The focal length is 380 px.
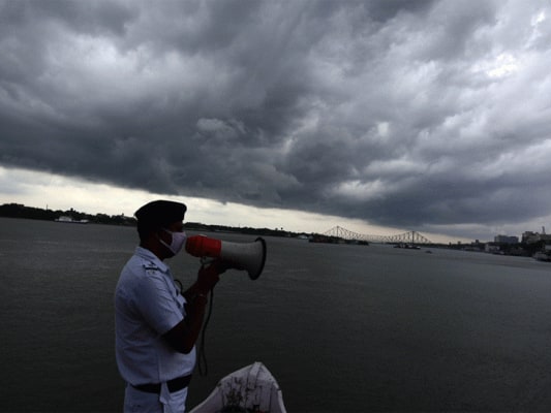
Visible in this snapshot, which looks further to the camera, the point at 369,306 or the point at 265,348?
the point at 369,306

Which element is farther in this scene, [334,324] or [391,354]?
[334,324]

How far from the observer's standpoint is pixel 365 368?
1233 cm

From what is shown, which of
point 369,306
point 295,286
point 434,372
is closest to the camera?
point 434,372

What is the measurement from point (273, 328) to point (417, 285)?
2613 cm

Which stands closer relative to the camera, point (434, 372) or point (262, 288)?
point (434, 372)

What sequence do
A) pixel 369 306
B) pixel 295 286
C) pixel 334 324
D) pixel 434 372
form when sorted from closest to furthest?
pixel 434 372 → pixel 334 324 → pixel 369 306 → pixel 295 286

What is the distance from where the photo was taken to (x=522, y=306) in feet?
95.1

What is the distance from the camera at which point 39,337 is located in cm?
1226

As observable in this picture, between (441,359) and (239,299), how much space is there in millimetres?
11435

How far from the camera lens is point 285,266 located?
48.3 m

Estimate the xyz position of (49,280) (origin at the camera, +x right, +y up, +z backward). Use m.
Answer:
(-14.65, -4.81, -23.70)

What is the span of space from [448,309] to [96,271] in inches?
1013

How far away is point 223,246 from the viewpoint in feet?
9.33

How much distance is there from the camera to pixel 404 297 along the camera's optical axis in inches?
1132

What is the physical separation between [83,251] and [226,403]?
49.5m

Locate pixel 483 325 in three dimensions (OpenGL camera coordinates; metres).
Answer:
(10.65, -6.18, -20.66)

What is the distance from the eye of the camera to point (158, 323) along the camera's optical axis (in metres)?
2.34

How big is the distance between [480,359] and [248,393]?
471 inches

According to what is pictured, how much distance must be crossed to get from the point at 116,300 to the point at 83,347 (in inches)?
443

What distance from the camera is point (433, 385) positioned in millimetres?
11336

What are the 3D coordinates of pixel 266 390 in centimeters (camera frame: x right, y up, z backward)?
(-15, -278, -577)

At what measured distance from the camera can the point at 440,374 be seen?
12421 mm
